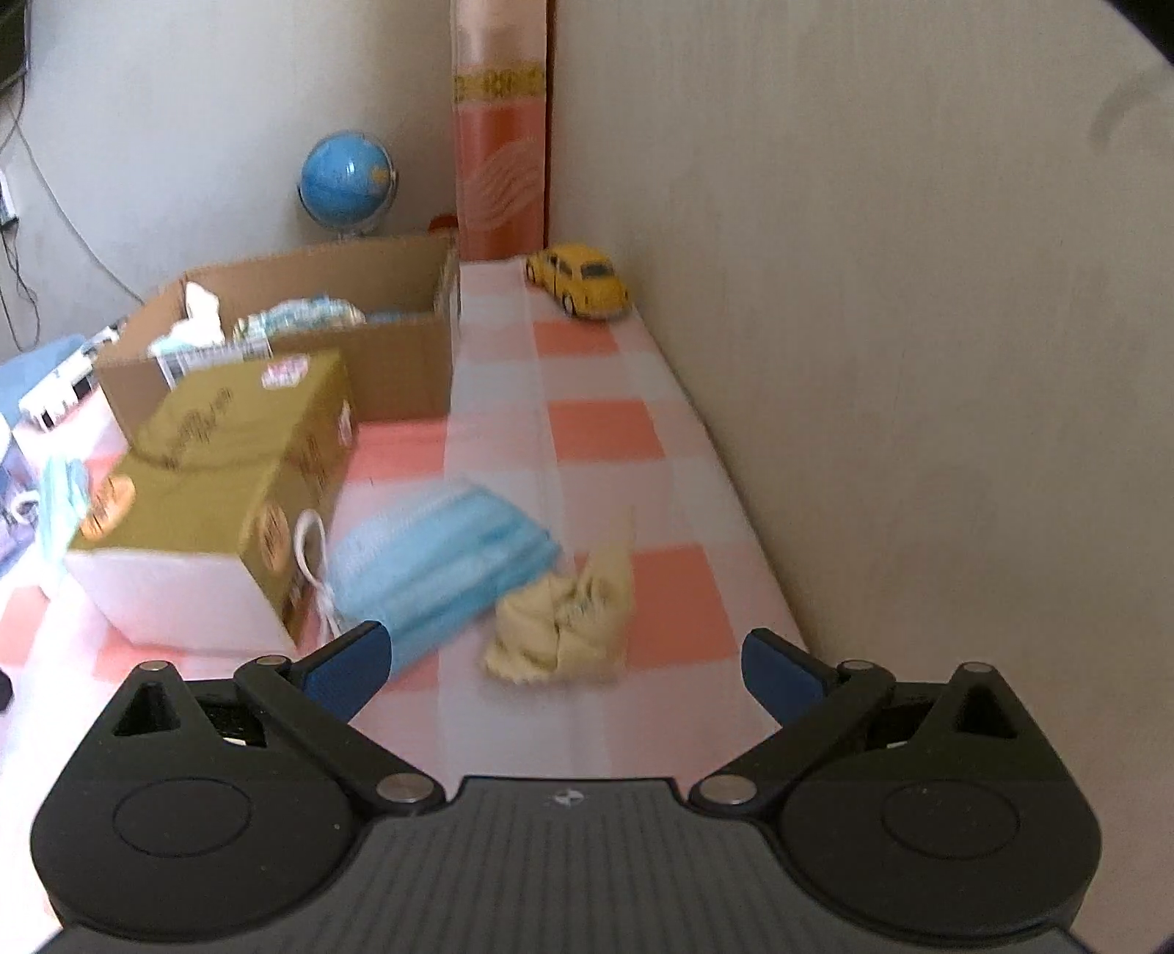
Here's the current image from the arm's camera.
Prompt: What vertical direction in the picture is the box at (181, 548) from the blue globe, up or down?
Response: Down

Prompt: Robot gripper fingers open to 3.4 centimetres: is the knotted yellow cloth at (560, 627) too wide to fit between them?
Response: Yes

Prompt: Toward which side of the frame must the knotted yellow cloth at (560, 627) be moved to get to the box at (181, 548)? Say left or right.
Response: Left

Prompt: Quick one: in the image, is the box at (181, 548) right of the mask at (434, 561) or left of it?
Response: Left

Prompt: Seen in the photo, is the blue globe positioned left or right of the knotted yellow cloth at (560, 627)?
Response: Left

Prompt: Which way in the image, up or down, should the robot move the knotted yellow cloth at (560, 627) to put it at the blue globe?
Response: Up

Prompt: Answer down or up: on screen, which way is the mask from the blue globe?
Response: Down

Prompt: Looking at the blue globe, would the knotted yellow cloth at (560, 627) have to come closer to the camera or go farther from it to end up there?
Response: Farther

